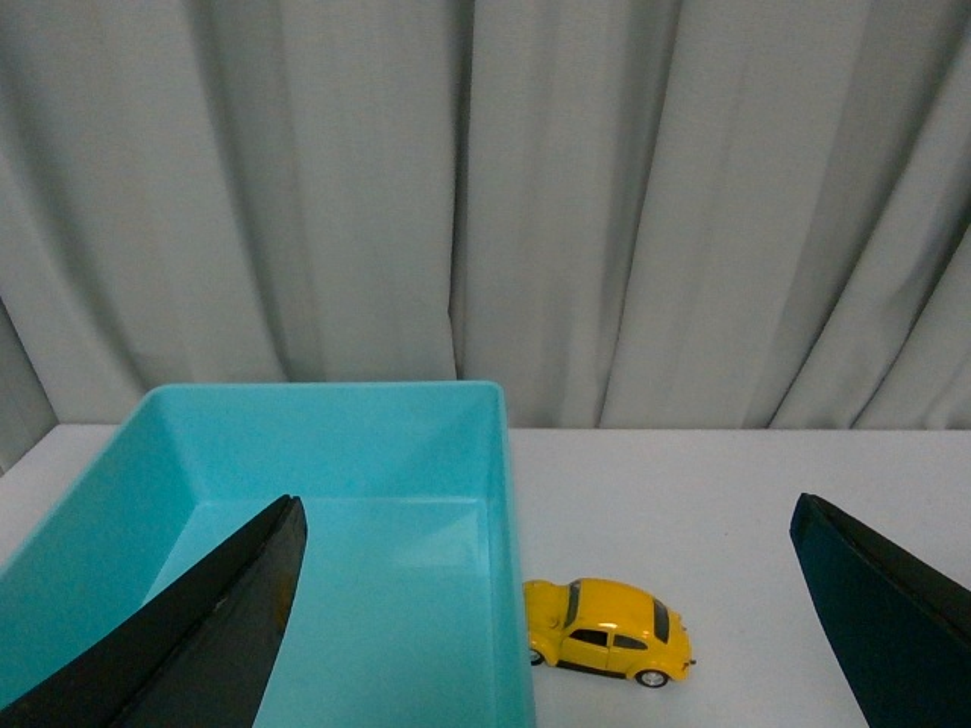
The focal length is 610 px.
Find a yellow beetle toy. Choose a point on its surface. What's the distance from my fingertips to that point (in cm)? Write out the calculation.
Where the fingertips would meet: pixel (538, 500), depth: about 10.2 cm
Yellow beetle toy: pixel (607, 631), depth: about 32.5 cm
Forward = object depth - fingertip depth = 32.5 - 10.2 = 22.3 cm
Right of the fingertips: about 5.7 cm
Down from the fingertips: about 11.8 cm
Straight-line distance = sqrt(forward^2 + right^2 + down^2) = sqrt(22.3^2 + 5.7^2 + 11.8^2) = 25.9 cm
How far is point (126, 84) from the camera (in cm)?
37.1
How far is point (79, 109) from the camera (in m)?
0.395
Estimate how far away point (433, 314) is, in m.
0.464
